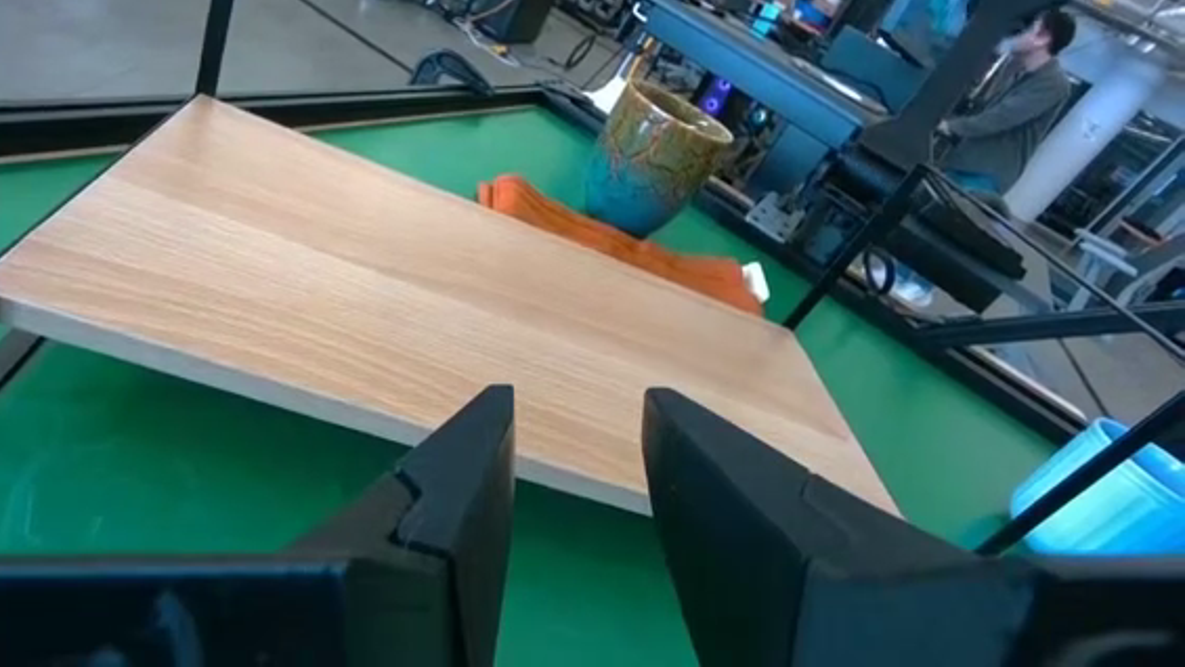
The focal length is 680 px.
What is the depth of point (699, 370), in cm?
39.3
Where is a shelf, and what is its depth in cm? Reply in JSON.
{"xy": [412, 311], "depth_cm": 32.1}
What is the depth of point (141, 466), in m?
0.257
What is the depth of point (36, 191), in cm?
33.9
